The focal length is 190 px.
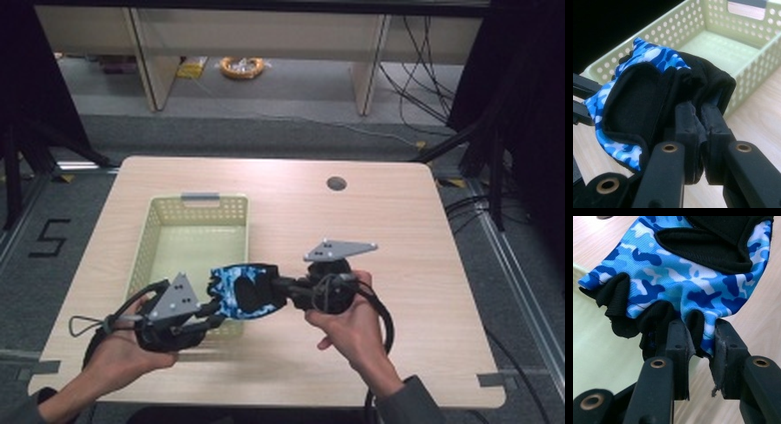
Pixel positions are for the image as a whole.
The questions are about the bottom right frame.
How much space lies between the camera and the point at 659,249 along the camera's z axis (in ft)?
0.288

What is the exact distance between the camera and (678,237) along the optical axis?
93mm

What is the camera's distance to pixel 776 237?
35.3 cm

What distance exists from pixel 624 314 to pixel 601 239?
384 mm

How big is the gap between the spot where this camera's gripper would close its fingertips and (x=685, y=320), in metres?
0.022

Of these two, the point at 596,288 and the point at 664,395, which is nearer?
the point at 664,395

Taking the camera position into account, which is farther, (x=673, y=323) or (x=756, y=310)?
(x=756, y=310)

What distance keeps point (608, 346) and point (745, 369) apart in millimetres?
231

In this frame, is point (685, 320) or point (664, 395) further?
point (685, 320)

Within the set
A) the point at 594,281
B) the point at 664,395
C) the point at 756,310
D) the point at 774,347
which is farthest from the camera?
the point at 756,310

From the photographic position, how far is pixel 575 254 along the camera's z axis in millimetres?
389

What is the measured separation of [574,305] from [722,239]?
285 mm

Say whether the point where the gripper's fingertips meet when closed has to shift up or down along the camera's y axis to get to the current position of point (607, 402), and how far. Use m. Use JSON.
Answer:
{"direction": "down", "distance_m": 0.017}

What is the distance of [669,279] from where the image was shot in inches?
3.61

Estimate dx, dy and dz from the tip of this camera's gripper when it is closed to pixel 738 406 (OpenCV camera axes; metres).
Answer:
(0.054, 0.087, 0.090)

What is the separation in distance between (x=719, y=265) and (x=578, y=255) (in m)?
0.382

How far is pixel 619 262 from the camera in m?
0.088

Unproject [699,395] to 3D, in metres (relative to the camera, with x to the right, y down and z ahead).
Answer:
(0.025, 0.087, 0.214)

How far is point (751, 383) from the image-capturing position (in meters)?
0.060

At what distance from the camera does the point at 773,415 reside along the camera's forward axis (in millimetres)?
46

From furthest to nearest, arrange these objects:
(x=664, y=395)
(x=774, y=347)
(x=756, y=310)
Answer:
(x=756, y=310)
(x=774, y=347)
(x=664, y=395)

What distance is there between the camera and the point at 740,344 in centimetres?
7.2

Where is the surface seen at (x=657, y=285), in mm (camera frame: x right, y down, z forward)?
(-9, -17, 92)

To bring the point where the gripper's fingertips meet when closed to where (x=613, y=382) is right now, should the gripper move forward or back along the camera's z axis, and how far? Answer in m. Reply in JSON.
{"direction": "forward", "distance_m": 0.120}

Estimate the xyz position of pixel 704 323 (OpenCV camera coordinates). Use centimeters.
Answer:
(1.3, 0.2, 9.1)

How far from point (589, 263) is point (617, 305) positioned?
329 millimetres
